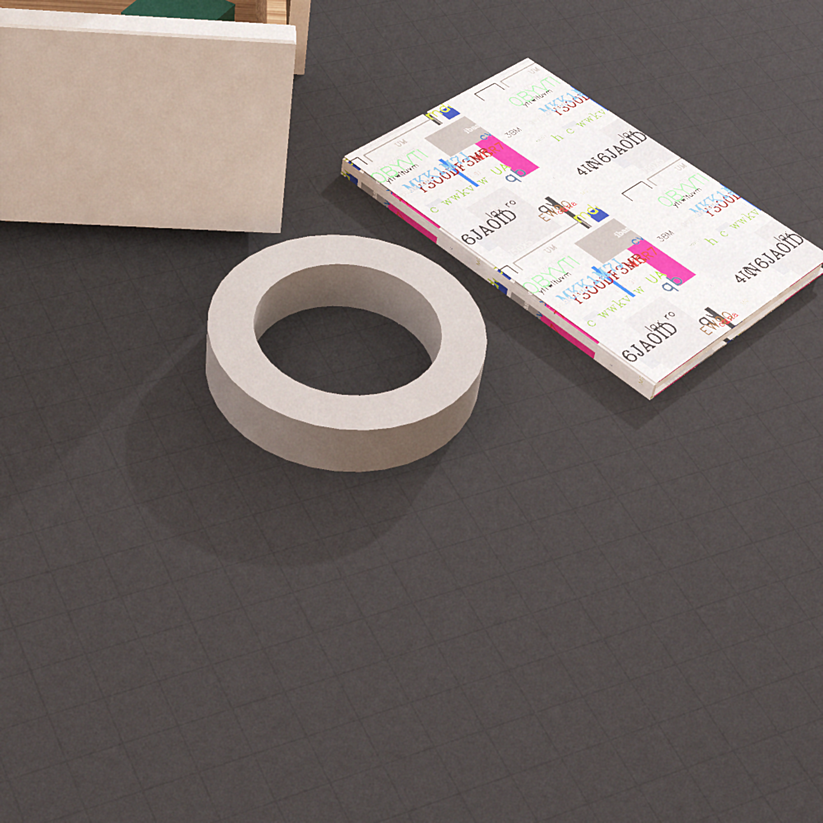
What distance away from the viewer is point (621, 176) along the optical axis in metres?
0.852

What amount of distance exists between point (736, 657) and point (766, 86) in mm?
364

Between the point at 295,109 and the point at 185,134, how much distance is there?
0.130 meters

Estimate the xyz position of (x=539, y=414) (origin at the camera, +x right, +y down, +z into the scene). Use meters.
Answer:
(0.052, 0.001, 0.753)

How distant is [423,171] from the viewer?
0.838 m

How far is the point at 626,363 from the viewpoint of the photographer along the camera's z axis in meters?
0.767

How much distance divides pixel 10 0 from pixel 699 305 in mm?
364

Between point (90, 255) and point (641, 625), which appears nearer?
point (641, 625)

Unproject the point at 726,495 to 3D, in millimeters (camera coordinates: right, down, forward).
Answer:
(125, 33, 734)

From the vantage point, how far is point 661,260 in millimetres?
814

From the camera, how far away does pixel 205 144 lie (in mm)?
758

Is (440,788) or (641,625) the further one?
(641,625)

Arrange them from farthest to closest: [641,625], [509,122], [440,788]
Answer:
1. [509,122]
2. [641,625]
3. [440,788]

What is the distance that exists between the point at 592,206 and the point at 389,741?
0.984ft

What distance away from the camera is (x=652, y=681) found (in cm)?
66.7

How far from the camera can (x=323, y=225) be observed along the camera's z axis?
819mm

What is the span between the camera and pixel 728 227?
83.5 cm

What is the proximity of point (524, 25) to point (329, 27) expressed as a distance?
0.101 m

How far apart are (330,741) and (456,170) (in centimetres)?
30.8

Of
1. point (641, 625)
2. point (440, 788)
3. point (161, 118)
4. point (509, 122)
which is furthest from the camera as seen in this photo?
point (509, 122)

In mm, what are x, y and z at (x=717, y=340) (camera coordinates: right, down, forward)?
(131, -30, 790)

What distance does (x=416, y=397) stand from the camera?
2.357ft

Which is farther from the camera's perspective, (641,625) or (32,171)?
(32,171)
